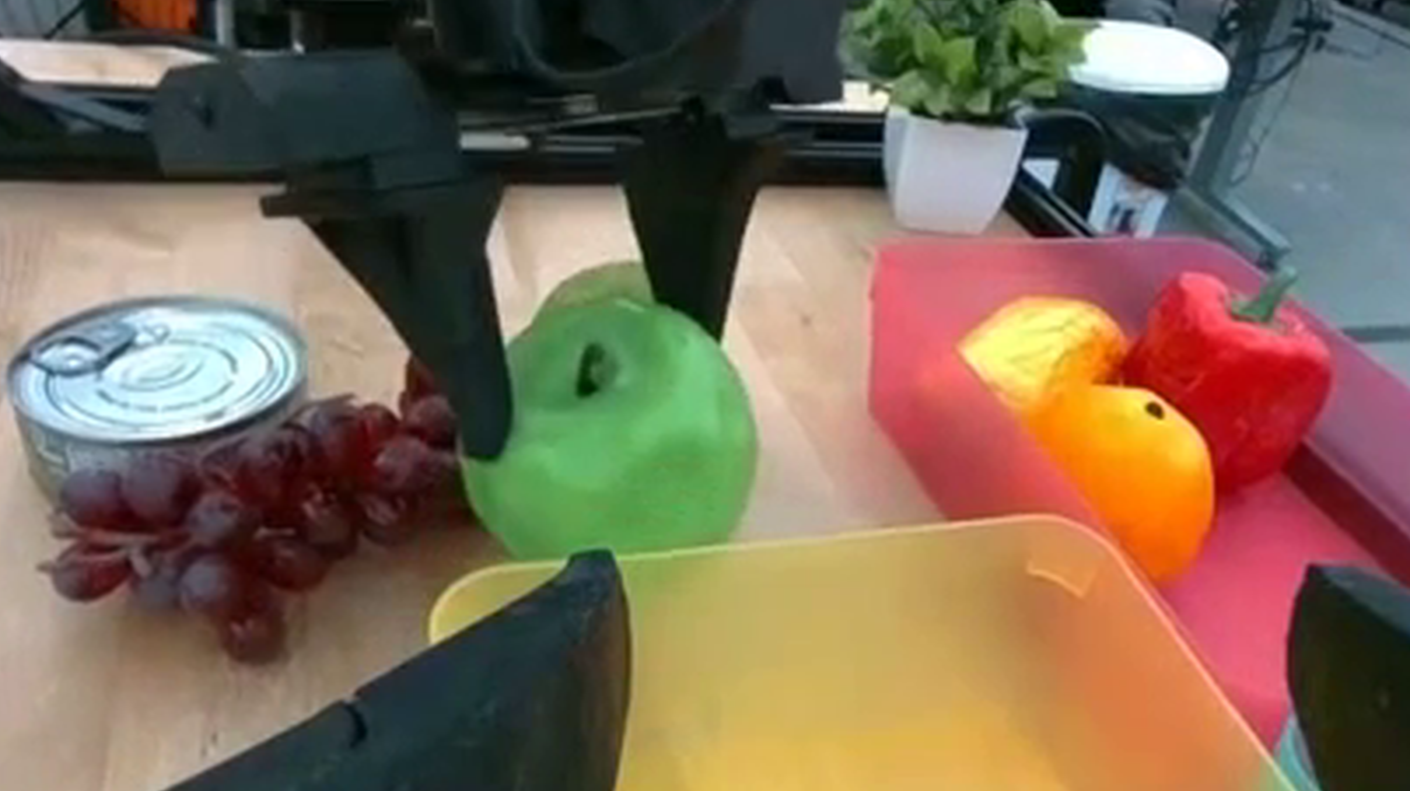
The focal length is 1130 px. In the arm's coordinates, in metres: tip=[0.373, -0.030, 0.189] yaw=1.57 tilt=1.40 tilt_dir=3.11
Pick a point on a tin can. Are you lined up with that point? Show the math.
Tin can: pixel (148, 379)
Spot straight below the gripper: below the picture
Gap right in the picture ≈ -0.215 m
Gap up in the picture ≈ 0.227 m
Picture right, in the arm's axes = (cos(yaw), sin(yaw)) = (cos(1.57), sin(1.57)) = (0.001, 1.000)
Picture up, in the arm's axes = (-sin(yaw), cos(yaw)) = (-1.000, 0.001)
Move = gap right * picture right + gap up * picture up = -0.215 * (0.001, 1.000) + 0.227 * (-1.000, 0.001) = (-0.227, -0.215) m
Target = tip + move = (0.373, -0.030) + (-0.227, -0.215) = (0.146, -0.245) m
Length of the move = sqrt((-0.227)^2 + (-0.215)^2) = 0.313 m
Lined up (within 0.02 m)? 0.313 >= 0.02, so no
